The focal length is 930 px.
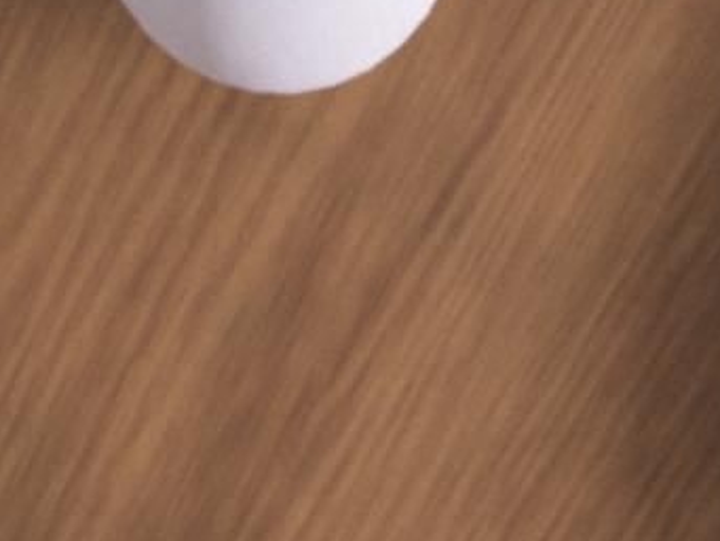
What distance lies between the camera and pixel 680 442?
20.5 cm

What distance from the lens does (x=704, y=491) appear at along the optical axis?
20.8 cm

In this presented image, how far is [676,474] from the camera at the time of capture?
0.207 metres

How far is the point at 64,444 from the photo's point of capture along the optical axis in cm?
18.9

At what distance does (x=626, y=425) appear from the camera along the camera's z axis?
20.3 centimetres

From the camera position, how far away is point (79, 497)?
0.191m

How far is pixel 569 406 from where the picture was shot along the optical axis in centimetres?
20.0

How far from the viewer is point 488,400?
0.198 meters

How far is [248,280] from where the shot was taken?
0.186 metres
